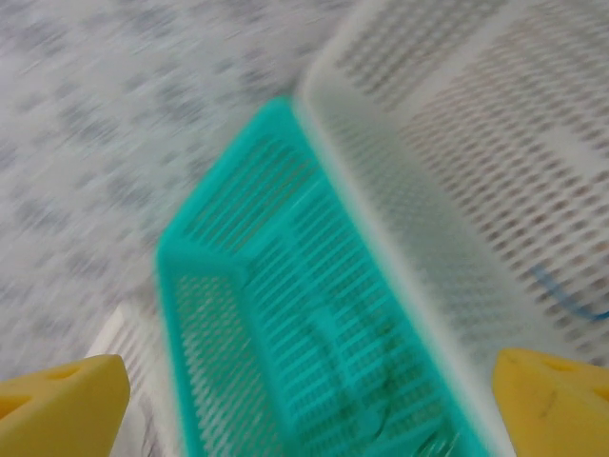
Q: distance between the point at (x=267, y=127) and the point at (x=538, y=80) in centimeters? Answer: 24.2 centimetres
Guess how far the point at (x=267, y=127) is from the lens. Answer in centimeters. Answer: 38.1 centimetres
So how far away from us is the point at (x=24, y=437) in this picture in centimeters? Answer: 6.2 centimetres
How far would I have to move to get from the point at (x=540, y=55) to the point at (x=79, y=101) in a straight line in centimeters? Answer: 39.7 centimetres
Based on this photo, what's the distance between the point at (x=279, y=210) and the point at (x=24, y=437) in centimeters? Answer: 40.4 centimetres
